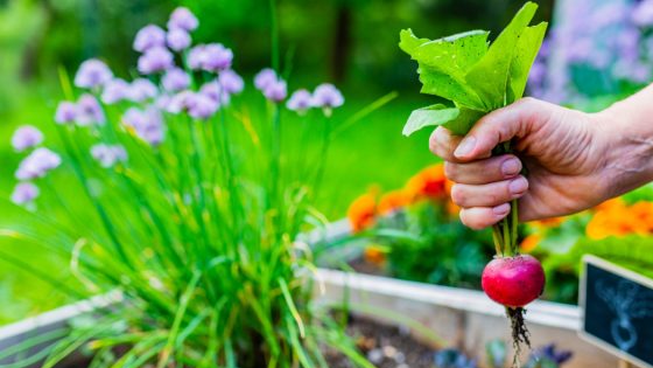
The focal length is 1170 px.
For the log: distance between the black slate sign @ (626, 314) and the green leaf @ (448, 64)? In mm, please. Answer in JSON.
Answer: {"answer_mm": 368}
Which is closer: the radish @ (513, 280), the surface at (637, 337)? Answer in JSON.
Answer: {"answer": "radish @ (513, 280)"}
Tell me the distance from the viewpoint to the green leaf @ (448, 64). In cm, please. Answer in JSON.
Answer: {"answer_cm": 61.7}
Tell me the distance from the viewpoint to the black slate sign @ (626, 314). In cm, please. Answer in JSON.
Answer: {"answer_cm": 91.4}
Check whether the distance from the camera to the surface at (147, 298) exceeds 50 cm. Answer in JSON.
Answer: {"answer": true}
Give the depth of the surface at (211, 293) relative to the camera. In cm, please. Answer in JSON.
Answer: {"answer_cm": 96.7}
